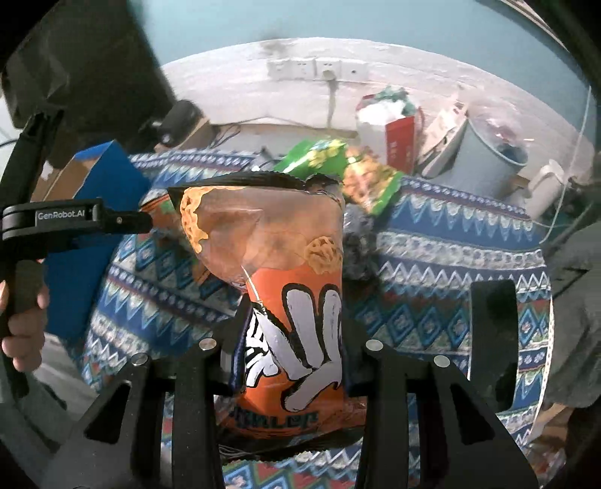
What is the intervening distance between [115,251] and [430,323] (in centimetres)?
43.3

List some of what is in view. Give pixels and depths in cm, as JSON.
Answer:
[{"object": "orange snack bag", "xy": [297, 331], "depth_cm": 8.5}, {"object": "patterned tablecloth", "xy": [432, 241], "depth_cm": 23.3}]

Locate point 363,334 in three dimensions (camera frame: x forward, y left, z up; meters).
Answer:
(0.087, -0.030, -0.038)

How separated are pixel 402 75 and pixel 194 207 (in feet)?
2.551

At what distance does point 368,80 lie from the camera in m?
0.591

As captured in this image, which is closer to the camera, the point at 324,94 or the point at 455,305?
the point at 455,305

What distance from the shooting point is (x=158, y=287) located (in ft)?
0.836

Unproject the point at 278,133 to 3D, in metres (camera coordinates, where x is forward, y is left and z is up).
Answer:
(0.902, 0.051, 0.464)

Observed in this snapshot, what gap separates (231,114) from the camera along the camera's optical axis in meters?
0.888

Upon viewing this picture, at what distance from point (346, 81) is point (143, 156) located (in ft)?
2.144

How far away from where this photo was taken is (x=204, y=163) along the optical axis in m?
0.320

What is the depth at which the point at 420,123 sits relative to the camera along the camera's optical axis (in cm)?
53.4

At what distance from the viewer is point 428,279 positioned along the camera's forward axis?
0.733 feet

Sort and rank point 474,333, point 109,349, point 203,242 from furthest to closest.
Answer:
point 109,349 → point 474,333 → point 203,242

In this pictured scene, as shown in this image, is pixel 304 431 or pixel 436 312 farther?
pixel 436 312

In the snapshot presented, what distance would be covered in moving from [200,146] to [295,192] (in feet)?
3.247

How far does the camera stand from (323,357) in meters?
0.084

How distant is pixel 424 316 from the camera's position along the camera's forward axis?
209 millimetres
